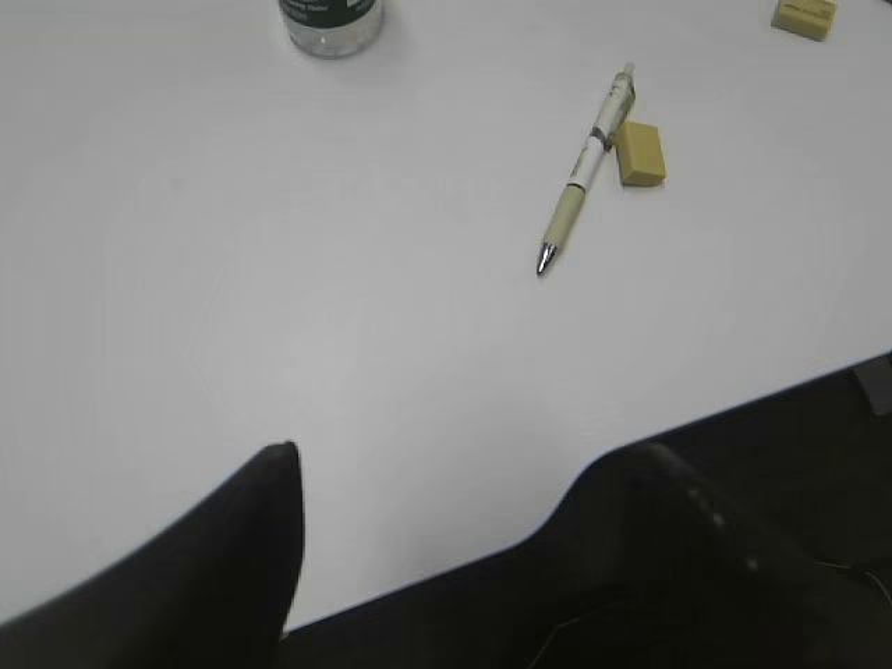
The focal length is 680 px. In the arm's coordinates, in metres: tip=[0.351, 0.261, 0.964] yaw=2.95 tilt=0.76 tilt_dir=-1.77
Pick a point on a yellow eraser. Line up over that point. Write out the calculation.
Yellow eraser: pixel (639, 152)
Where the gripper would land: (446, 563)
Gap right in the image ≈ 0.099 m
Gap up in the image ≈ 0.207 m
Image right, in the arm's axes = (cos(yaw), sin(yaw)) = (cos(2.95), sin(2.95)) = (-0.982, 0.190)
Image up, in the arm's axes = (-sin(yaw), cos(yaw)) = (-0.190, -0.982)
Move = gap right * image right + gap up * image up = 0.099 * (-0.982, 0.190) + 0.207 * (-0.190, -0.982) = (-0.137, -0.184) m
Target = tip + move = (0.351, 0.261) + (-0.137, -0.184) = (0.214, 0.077) m
Length of the move = sqrt((-0.137)^2 + (-0.184)^2) = 0.229 m
Already lined up (within 0.02 m)? 0.229 >= 0.02, so no
